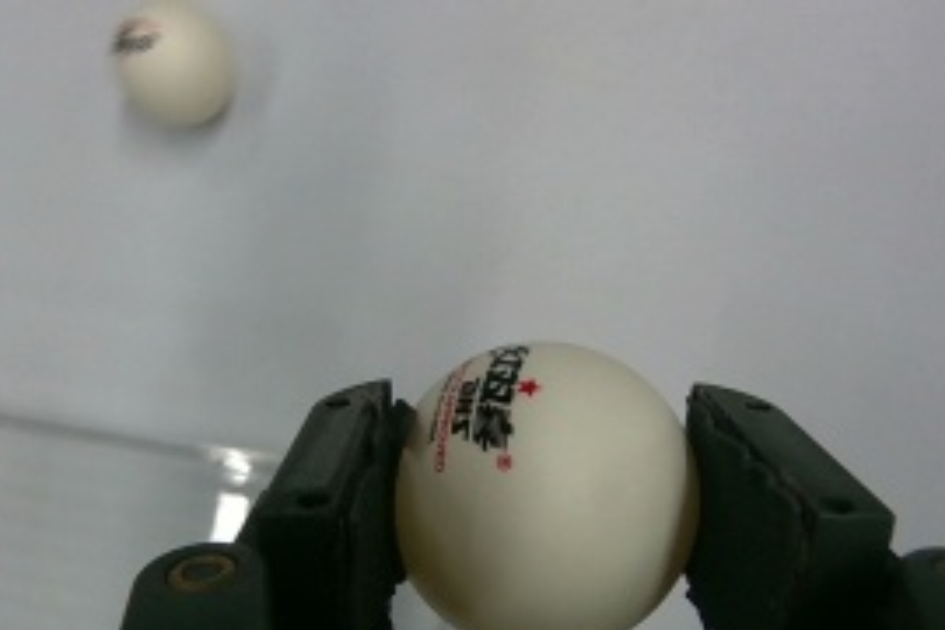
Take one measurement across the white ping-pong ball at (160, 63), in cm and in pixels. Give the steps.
True size: about 3.6 cm
Endpoints: (120, 63), (232, 63)
Size in the image = 232 - 120 = 112 px
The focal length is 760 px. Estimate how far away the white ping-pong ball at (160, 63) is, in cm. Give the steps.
Depth = focal length * true size / size in the image = 760 * 3.6 / 112 = 24.4 cm
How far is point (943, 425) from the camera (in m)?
0.26
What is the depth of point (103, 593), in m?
0.28
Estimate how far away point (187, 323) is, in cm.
28.2
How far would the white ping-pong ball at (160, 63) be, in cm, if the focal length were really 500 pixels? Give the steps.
Depth = focal length * true size / size in the image = 500 * 3.6 / 112 = 16.1 cm
